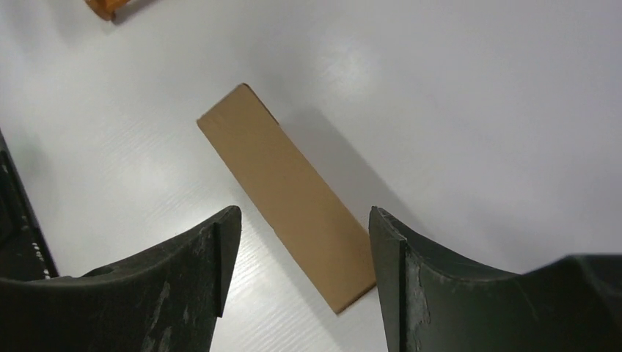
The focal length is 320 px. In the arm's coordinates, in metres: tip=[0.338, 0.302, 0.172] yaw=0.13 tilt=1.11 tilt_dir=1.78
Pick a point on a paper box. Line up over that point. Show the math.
Paper box: at (293, 213)
Spot straight below the gripper: (325, 226)
Gap right in the image: about -0.023 m
Gap up in the image: about 0.010 m
Image right, in the arm's axes = (cos(yaw), sin(yaw)) = (cos(0.13), sin(0.13)) = (0.992, 0.130)
Image up, in the arm's axes = (-sin(yaw), cos(yaw)) = (-0.130, 0.992)
Move = gap right * image right + gap up * image up = -0.023 * (0.992, 0.130) + 0.010 * (-0.130, 0.992) = (-0.024, 0.007) m
New position = tip + move = (0.338, 0.302) + (-0.024, 0.007) = (0.314, 0.309) m
Length of the move = sqrt((-0.024)^2 + 0.007^2) = 0.025 m
Lined up to begin with (within 0.02 m)? 0.025 >= 0.02, so no
